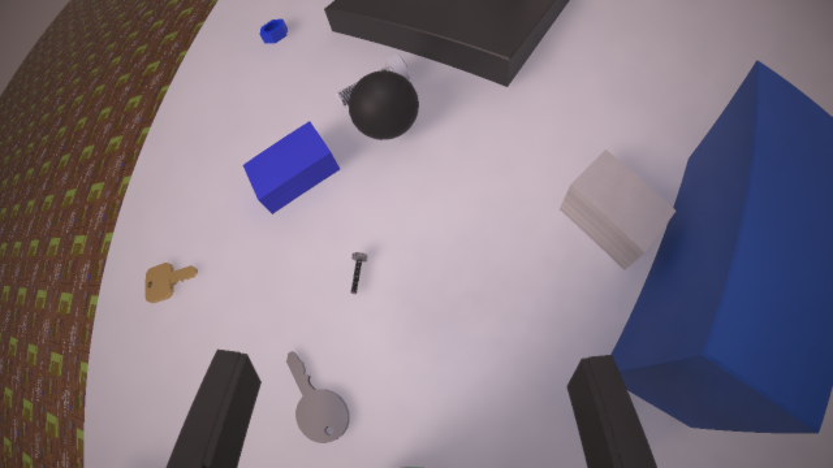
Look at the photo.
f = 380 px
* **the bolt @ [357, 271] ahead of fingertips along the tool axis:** 0.07 m.
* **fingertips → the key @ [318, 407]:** 0.07 m.
